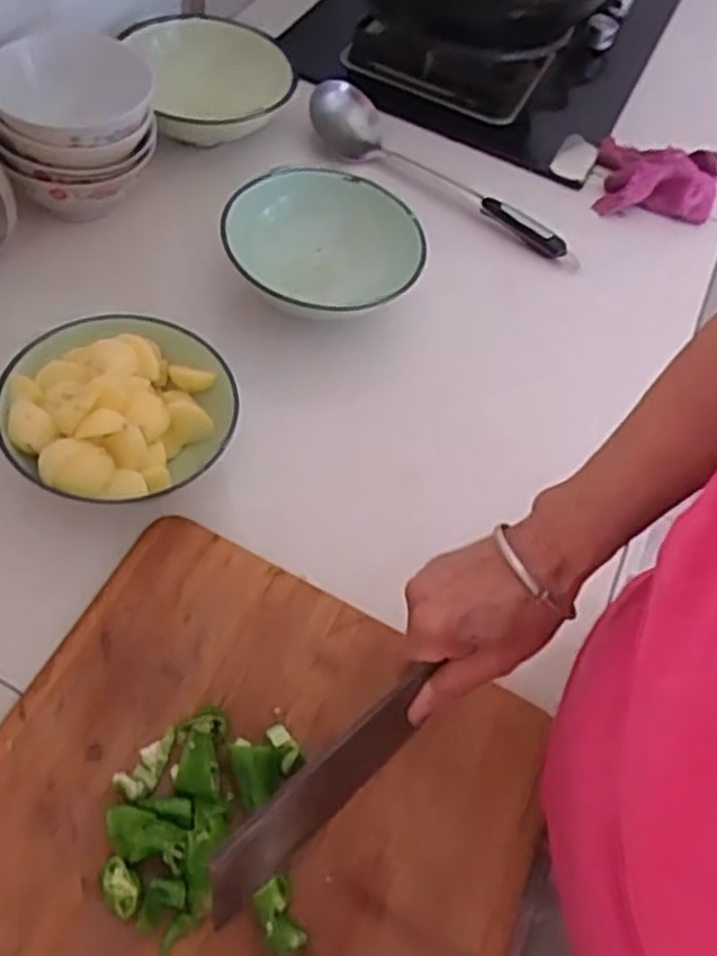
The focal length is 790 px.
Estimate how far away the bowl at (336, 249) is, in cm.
72.8
